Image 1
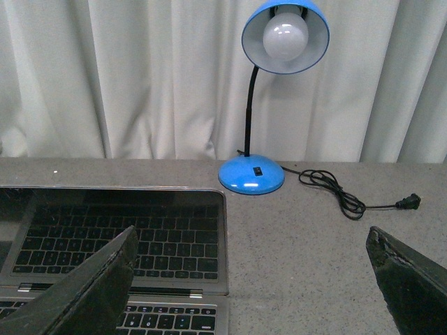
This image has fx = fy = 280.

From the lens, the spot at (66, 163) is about 67 cm away.
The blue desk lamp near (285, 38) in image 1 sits 36 cm from the camera.
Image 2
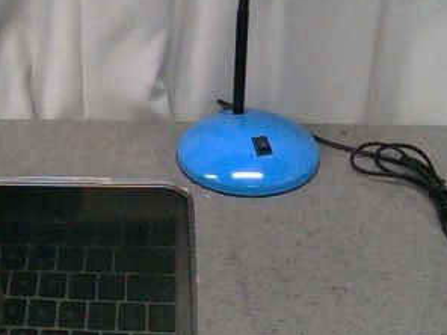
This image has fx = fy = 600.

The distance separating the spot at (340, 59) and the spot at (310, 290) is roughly 28 cm.
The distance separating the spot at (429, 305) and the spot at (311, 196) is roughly 15 cm.
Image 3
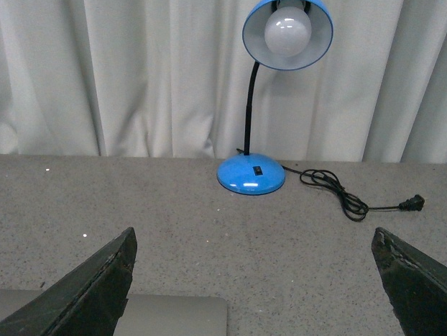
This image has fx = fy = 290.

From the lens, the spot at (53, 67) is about 57 cm away.
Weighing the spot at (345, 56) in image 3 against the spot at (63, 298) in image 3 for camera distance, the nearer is the spot at (63, 298) in image 3.
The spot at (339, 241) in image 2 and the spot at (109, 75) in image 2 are 30 cm apart.
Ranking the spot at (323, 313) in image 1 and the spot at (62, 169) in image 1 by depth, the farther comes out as the spot at (62, 169) in image 1.
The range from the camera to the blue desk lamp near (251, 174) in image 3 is 56 cm.
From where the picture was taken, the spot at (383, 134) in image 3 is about 64 cm away.
